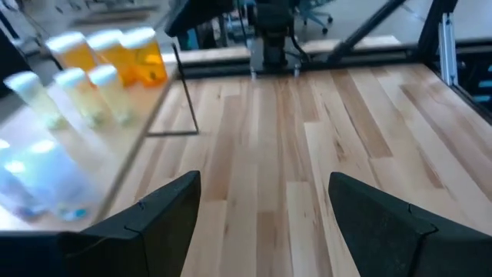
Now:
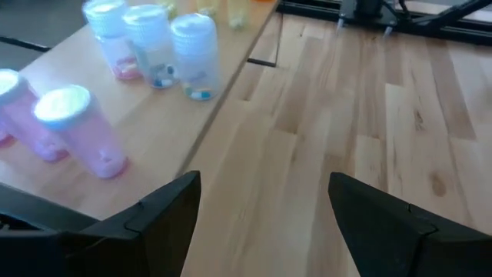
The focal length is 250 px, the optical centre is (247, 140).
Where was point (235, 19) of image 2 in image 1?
[121, 116]
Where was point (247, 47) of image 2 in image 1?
[134, 141]
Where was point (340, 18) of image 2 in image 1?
[252, 72]
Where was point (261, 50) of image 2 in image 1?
[184, 120]
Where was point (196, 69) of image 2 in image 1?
[58, 194]
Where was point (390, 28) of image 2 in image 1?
[297, 70]
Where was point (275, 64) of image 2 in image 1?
[197, 131]
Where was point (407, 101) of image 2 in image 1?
[326, 135]
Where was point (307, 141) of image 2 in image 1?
[238, 205]
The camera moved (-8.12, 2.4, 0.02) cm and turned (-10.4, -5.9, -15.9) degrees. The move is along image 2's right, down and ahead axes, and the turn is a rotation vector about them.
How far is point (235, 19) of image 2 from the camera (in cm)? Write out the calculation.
Match in image 1: (121, 116)
Lens distortion: small
Without the rotation = (121, 116) rotated by (10.4, 5.9, 15.9) degrees = (164, 41)
Disparity in x = 164 - 235 = -71 px
Pixels from centre = 164 - 247 = -83 px
Depth = (focal length * move right - pixels from centre * move ahead) / disparity = (250 * (-8.12) - (-83) * 0.02) / (-71) = (-2030 - (-1.66)) / (-71) = -2028.34 / (-71) = 28.6 cm
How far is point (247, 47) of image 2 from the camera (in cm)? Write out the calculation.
Match in image 1: (134, 141)
Lens distortion: small
Without the rotation = (134, 141) rotated by (10.4, 5.9, 15.9) degrees = (171, 69)
Disparity in x = 171 - 247 = -76 px
Pixels from centre = 171 - 247 = -76 px
Depth = (focal length * move right - pixels from centre * move ahead) / disparity = (250 * (-8.12) - (-76) * 0.02) / (-76) = (-2030 - (-1.52)) / (-76) = -2028.48 / (-76) = 26.7 cm
